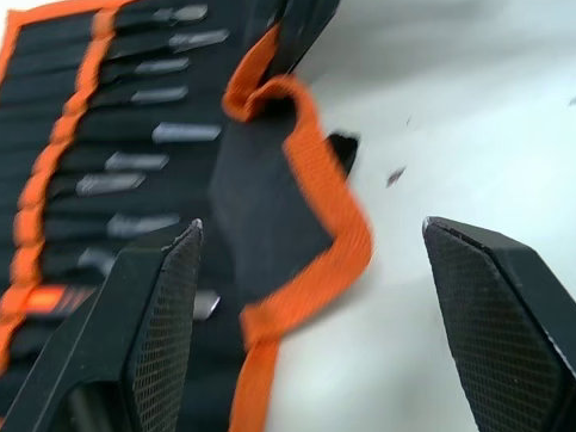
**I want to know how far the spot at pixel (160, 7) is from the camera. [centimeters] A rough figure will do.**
22

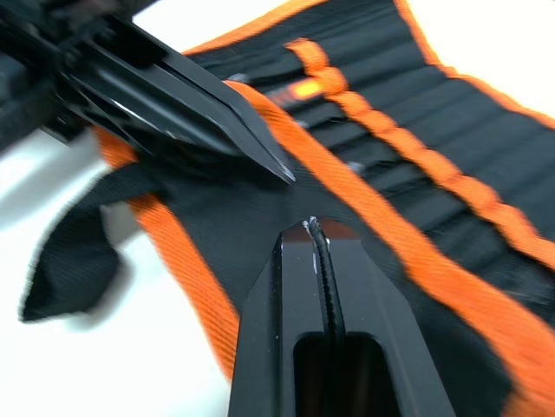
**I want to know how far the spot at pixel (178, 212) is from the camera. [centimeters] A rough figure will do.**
11

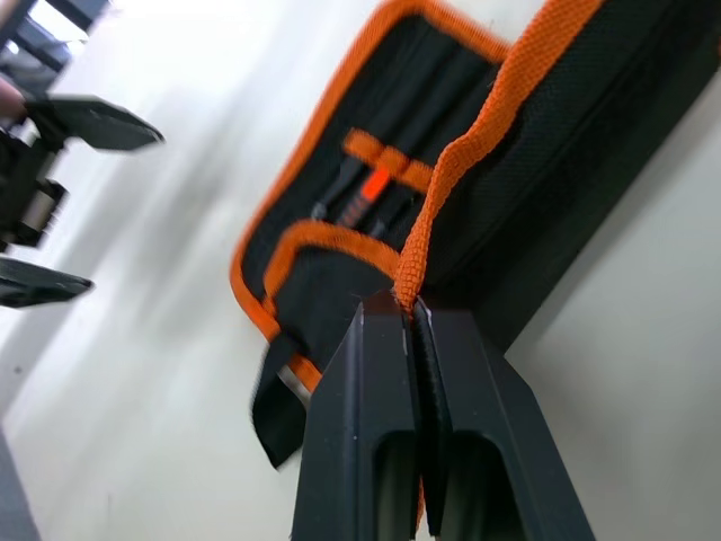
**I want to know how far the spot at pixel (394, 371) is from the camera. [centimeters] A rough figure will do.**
6

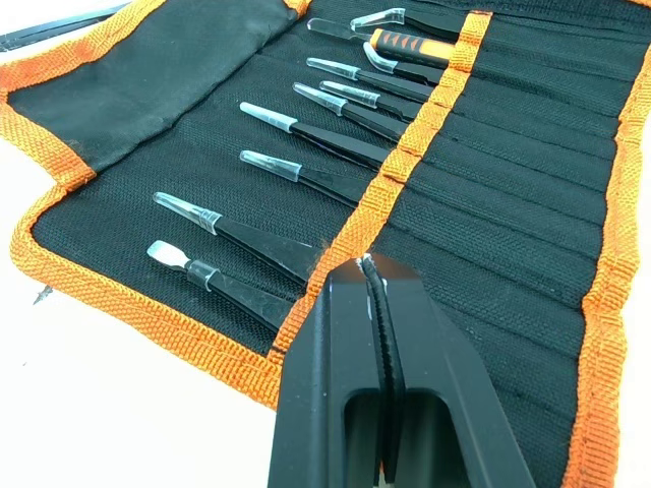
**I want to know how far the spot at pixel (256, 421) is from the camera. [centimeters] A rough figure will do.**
9

